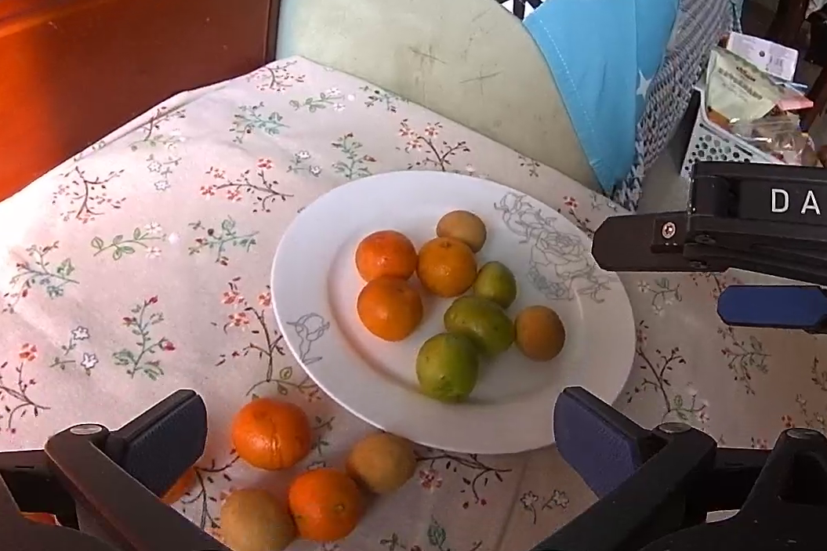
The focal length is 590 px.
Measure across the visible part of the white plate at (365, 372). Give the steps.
Real span ≈ 20.1 cm
Edges: (280, 241), (624, 381)
Span in pixels = √((624 - 280)² + (381 - 241)²) = 371 px
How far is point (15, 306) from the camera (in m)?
0.273
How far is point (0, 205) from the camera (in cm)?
32.2
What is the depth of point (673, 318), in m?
0.342
